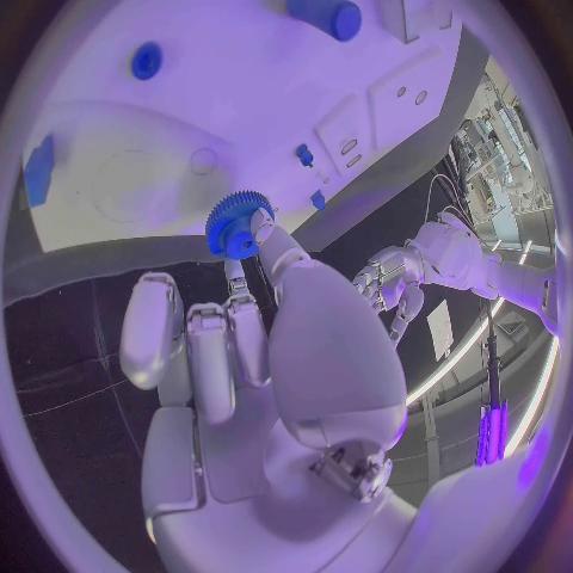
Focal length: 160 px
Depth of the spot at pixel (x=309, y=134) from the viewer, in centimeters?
Approximately 14 centimeters.
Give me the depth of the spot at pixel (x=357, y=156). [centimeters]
Approximately 19 centimeters.
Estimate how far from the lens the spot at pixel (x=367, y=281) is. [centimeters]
Roughly 23 centimeters from the viewpoint.
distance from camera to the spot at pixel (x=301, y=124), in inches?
That's 5 inches.
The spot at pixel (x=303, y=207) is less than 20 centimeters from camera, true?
no
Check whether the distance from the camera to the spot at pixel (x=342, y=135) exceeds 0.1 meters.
yes
